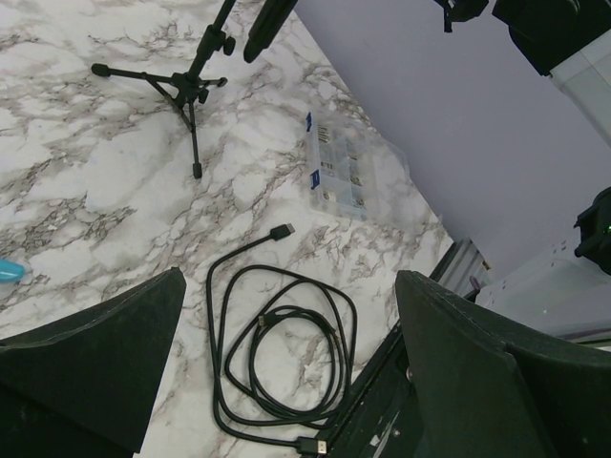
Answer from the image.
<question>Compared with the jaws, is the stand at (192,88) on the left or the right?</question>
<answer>left</answer>
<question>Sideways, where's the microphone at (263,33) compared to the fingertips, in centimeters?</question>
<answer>left 5.1 centimeters</answer>
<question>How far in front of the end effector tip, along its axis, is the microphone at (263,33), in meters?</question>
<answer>approx. 0.429 meters</answer>
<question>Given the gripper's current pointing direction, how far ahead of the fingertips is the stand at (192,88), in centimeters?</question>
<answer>approx. 38.9 centimeters</answer>
